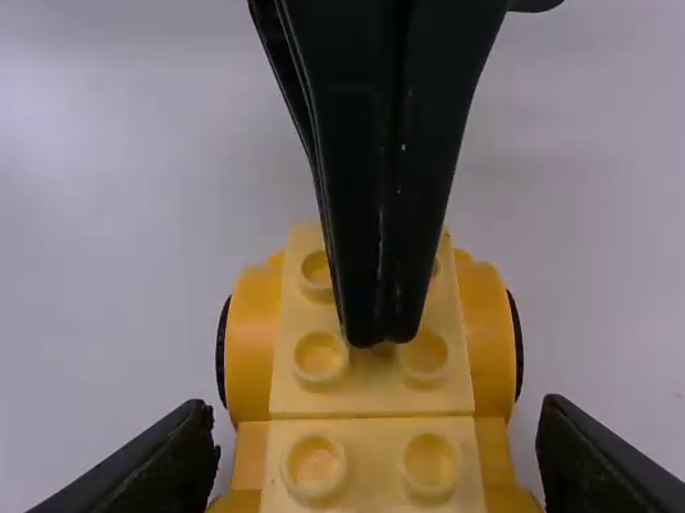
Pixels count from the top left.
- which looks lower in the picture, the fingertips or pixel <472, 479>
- pixel <472, 479>
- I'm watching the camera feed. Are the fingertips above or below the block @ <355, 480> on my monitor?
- above
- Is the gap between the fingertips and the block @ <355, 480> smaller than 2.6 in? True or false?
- true
